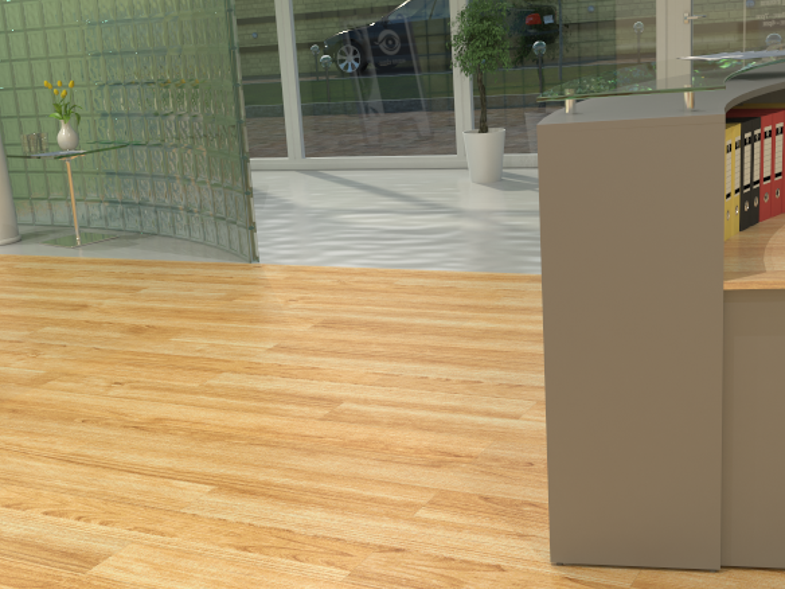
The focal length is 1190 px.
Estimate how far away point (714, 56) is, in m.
3.394
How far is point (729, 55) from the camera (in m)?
3.390
